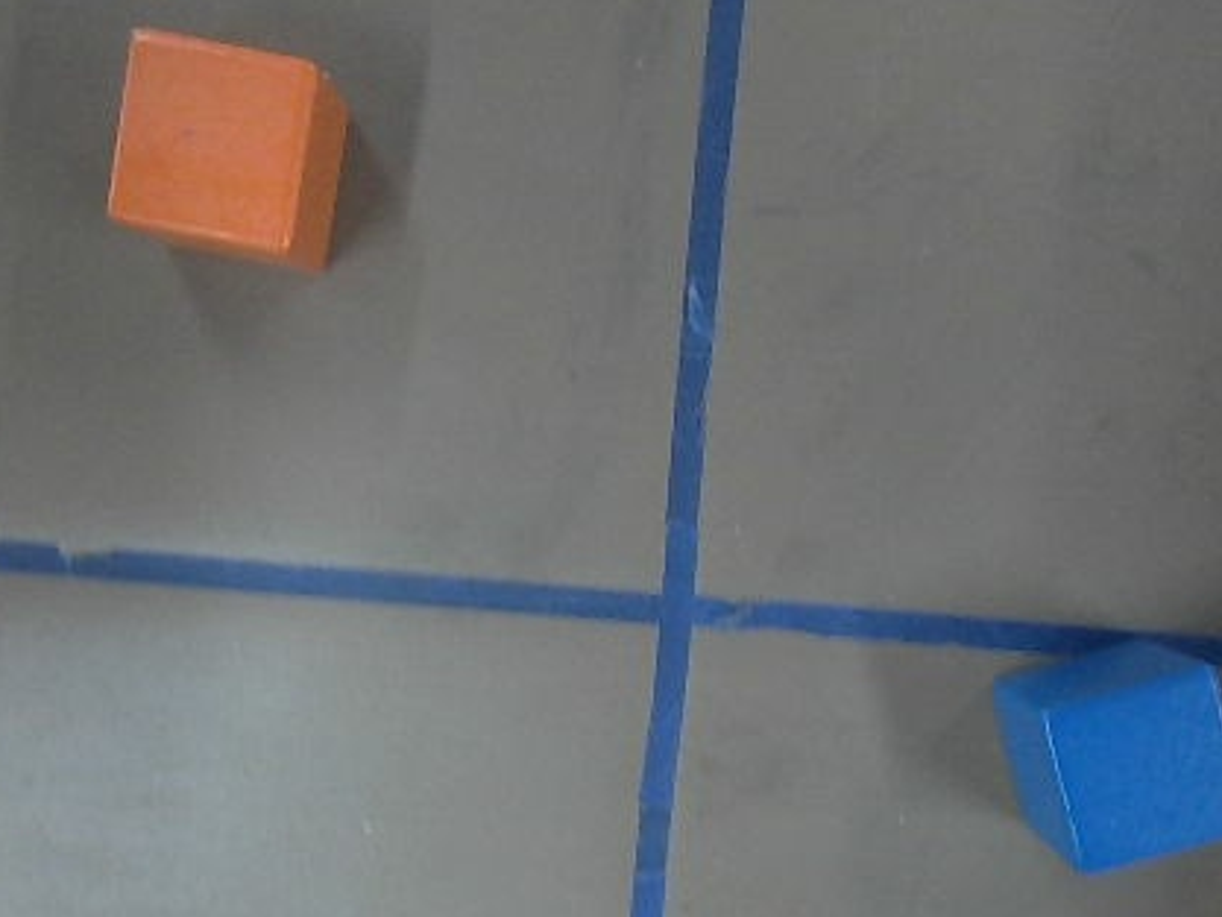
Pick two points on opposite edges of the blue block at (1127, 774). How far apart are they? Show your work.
Real size ≈ 6.3 cm
Edge pixels: (1097, 652), (1149, 860)
Size in pixels = √((1149 - 1097)² + (860 - 652)²) = 214 px
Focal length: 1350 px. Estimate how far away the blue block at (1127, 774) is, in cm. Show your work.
Depth = focal length × real size / size in pixels = 1350 × 6.3 / 214 = 39.7 cm
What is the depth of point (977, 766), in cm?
42.3
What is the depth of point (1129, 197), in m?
0.40
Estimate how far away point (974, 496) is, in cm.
41.2
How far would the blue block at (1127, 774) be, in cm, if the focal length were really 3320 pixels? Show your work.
Depth = focal length × real size / size in pixels = 3320 × 6.3 / 214 = 97.7 cm
